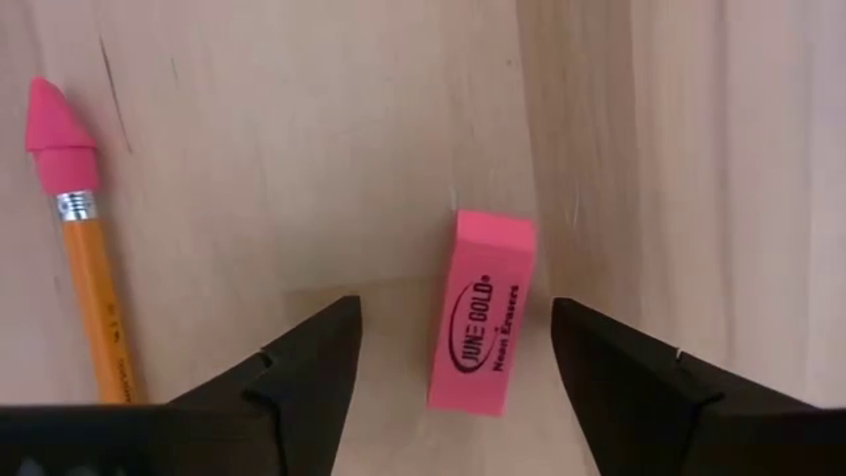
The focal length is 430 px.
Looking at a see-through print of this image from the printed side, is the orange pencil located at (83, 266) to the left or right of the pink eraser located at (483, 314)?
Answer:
left
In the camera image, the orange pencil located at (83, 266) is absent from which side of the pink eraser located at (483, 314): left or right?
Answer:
right
